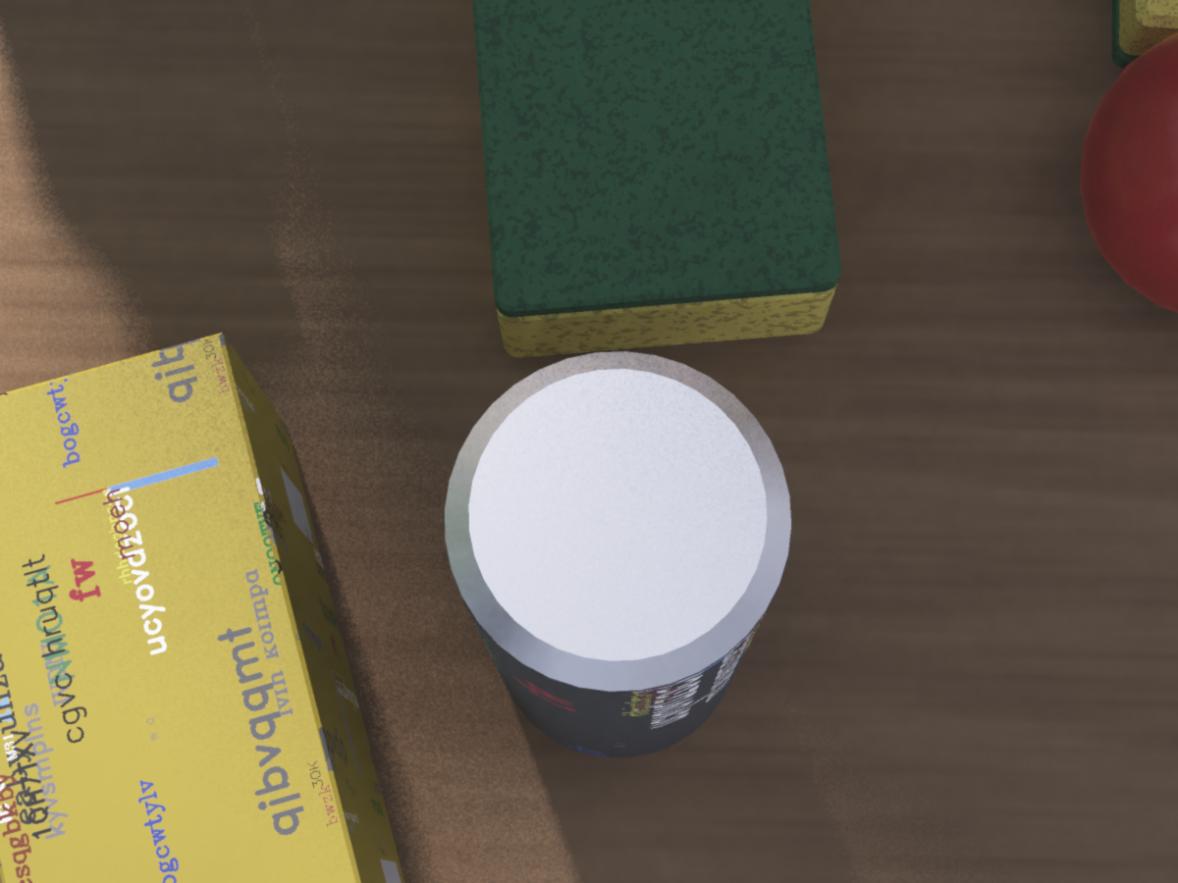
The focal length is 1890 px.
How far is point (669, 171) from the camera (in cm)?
40.1
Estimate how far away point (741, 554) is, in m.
0.28
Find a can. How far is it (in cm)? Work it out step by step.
Location: (617, 545)
Edges: (454, 469), (760, 623)
Size in pixels = sqrt((760 - 454)**2 + (623 - 469)**2) = 343 px
True size ~ 5.2 cm
Depth = focal length * true size / size in pixels = 1890 * 5.2 / 343 = 28.7 cm
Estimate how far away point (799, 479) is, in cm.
42.2
